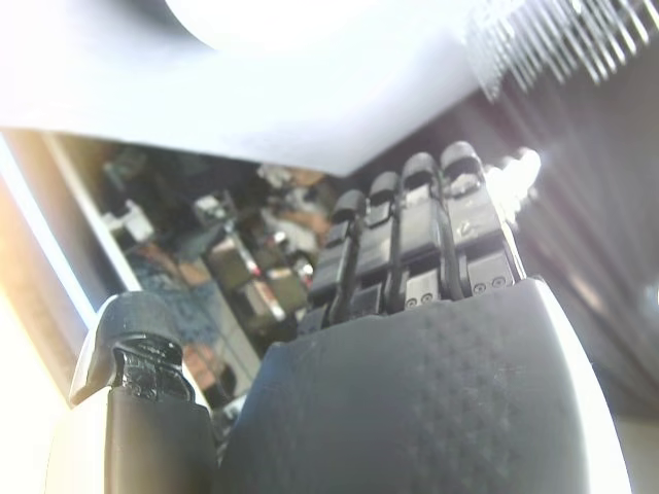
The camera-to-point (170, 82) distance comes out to 24.7 centimeters.
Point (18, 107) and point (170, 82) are 9.8 centimeters apart.
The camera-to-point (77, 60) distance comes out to 18.9 centimeters.
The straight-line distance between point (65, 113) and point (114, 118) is 3.6 centimeters.
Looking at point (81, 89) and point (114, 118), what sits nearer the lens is point (81, 89).
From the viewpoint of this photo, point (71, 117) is 22.7 centimeters away.
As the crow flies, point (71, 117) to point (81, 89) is 3.1 centimeters.
